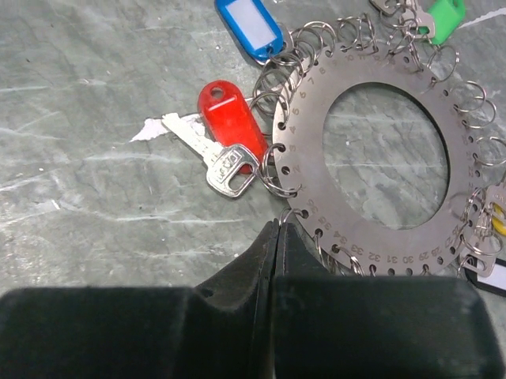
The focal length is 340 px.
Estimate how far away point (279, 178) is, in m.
0.170
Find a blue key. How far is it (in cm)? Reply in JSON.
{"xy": [258, 31], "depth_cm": 18.1}
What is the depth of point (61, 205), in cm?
14.4
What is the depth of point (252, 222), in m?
0.168
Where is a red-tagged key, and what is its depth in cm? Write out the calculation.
Position in the image: (225, 110)
Endpoints: (212, 133), (251, 113)
Apparent size = sqrt((251 - 212)^2 + (133 - 113)^2) = 44 px
Physical size: about 2.2 cm
Depth = focal length * physical size / apparent size = 340 * 2.2 / 44 = 17.0 cm
